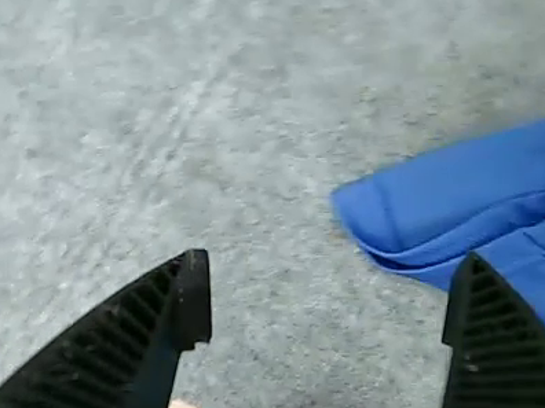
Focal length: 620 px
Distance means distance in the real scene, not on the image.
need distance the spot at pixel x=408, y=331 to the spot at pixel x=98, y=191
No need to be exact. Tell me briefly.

Roughly 14 cm in a straight line.

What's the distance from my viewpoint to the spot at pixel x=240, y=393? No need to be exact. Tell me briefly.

27 cm or so.

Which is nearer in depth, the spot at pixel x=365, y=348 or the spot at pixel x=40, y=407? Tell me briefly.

Pretty sure it's the spot at pixel x=40, y=407.

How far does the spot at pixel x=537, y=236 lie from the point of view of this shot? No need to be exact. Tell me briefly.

Close to 24 cm.

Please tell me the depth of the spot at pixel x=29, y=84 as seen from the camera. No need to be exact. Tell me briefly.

Estimated at 21 cm.

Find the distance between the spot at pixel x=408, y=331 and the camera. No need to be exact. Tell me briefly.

Depth: 26 cm.

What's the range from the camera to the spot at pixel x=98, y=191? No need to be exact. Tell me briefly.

I'd say 23 cm.

